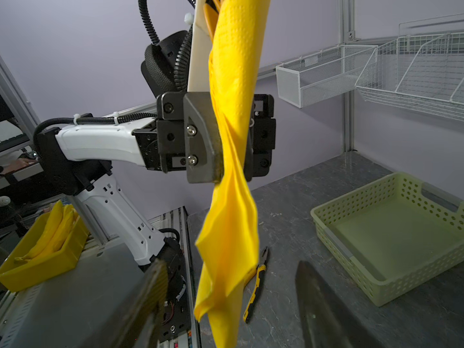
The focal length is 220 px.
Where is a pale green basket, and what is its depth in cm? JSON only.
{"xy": [353, 194], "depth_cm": 58.0}
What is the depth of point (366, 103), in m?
0.796
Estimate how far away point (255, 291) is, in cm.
49.3
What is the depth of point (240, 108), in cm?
9.2
